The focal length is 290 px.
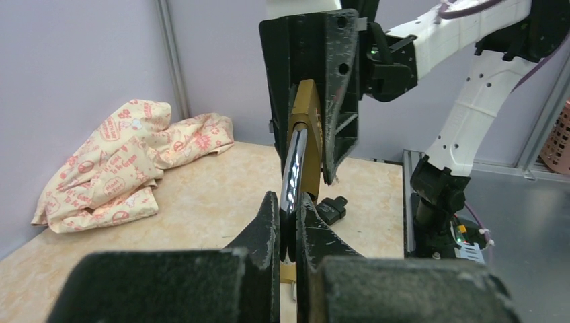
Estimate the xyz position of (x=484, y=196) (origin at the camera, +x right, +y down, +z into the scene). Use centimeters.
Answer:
(45.1, 8.1, 66.5)

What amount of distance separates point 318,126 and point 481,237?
1.777 ft

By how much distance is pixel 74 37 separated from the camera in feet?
2.030

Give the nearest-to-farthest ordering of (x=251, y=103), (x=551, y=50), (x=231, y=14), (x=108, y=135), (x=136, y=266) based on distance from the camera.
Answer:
(x=136, y=266), (x=551, y=50), (x=108, y=135), (x=231, y=14), (x=251, y=103)

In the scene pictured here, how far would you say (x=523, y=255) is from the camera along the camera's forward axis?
0.523 metres

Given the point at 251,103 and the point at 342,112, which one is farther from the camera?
the point at 251,103

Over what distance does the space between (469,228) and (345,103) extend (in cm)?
50.6

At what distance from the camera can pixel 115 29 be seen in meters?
0.710

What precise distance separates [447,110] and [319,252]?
812 millimetres

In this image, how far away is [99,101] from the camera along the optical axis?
69.7 cm

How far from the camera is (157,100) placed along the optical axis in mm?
887

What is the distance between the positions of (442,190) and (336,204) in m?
0.206

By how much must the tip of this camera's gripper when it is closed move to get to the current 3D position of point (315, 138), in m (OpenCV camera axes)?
(0.014, -0.032, 0.013)

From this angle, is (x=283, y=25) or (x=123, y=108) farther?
(x=123, y=108)

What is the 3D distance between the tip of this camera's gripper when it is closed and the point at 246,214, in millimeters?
497

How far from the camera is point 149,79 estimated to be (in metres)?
0.843

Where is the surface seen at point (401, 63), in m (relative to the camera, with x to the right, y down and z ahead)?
(0.123, -0.108, 0.318)

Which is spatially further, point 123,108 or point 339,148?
point 123,108

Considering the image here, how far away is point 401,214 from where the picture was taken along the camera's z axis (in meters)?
0.620

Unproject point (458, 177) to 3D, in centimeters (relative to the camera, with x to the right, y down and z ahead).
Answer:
(27.9, 2.6, 47.7)

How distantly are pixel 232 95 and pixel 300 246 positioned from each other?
35.34 inches

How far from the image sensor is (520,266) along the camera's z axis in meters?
0.502

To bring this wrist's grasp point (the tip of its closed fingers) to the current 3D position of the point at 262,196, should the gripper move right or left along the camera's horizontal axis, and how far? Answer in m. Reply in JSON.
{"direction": "left", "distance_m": 0.064}

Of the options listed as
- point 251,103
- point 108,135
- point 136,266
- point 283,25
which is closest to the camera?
point 136,266

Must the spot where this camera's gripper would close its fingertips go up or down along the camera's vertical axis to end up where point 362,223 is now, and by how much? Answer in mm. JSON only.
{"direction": "down", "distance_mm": 109}

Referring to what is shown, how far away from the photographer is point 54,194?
574 mm

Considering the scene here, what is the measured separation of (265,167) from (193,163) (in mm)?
201
